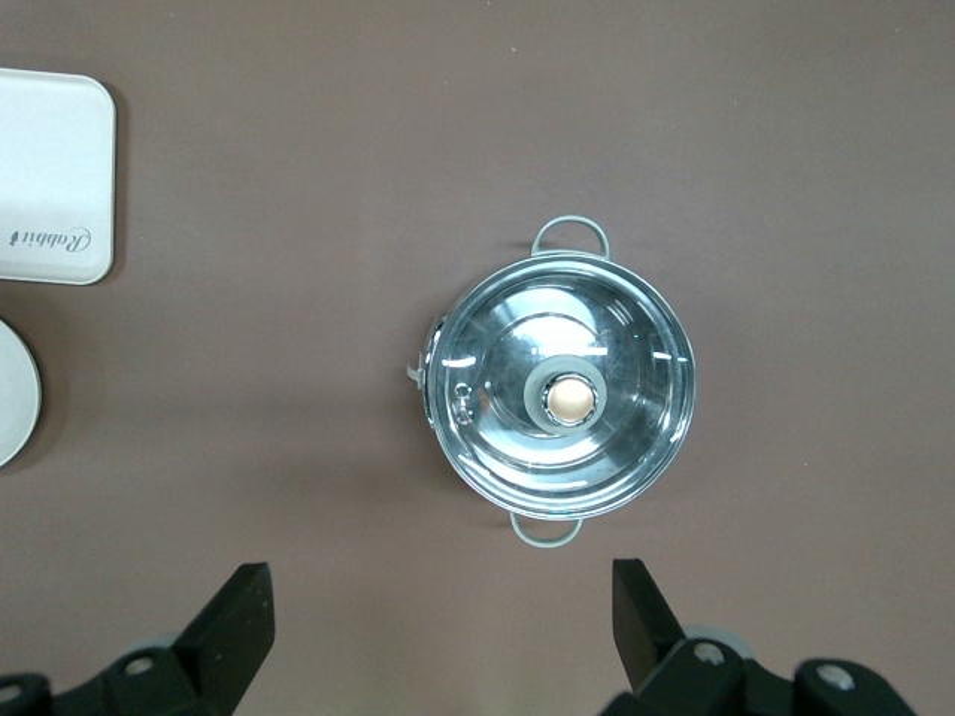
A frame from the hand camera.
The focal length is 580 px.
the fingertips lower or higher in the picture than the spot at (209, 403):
lower
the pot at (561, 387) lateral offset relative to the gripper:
right by 3.2 inches
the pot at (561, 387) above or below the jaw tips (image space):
above
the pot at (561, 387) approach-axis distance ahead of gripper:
12.5 inches
